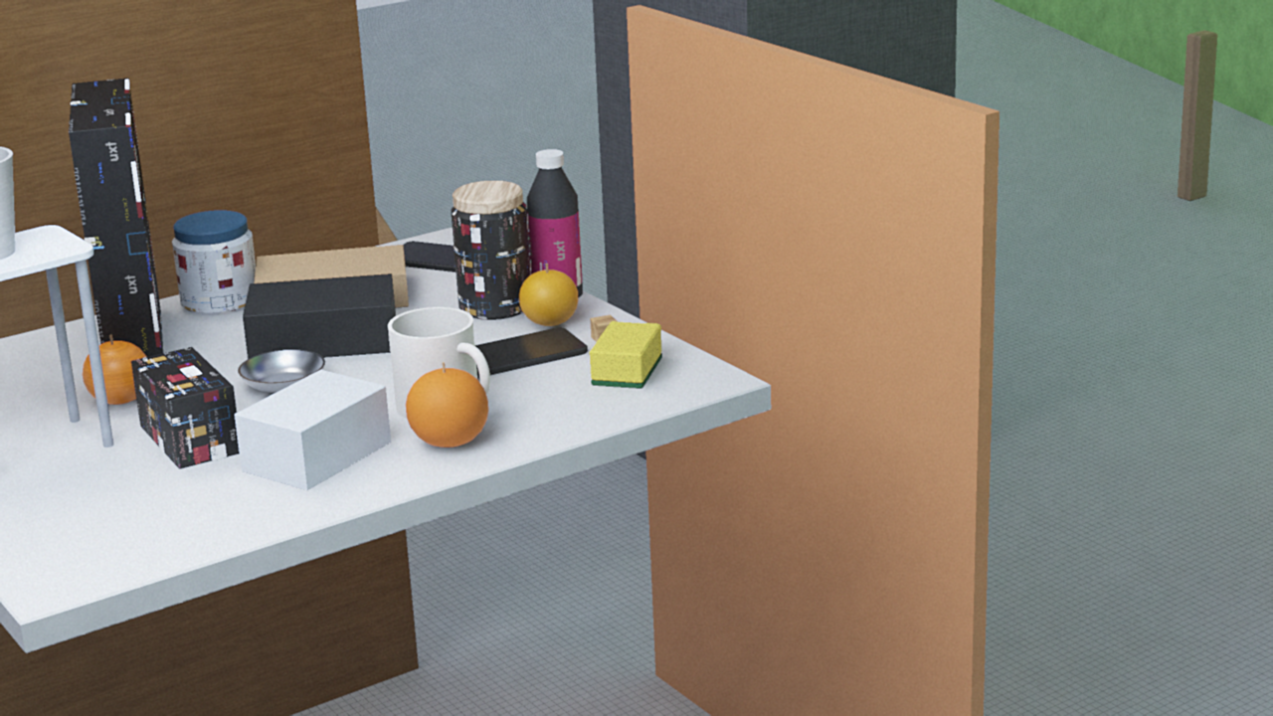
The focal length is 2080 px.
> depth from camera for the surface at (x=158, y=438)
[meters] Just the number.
2.03
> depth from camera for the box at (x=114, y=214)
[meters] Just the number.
2.13
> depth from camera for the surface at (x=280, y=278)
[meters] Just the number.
2.35
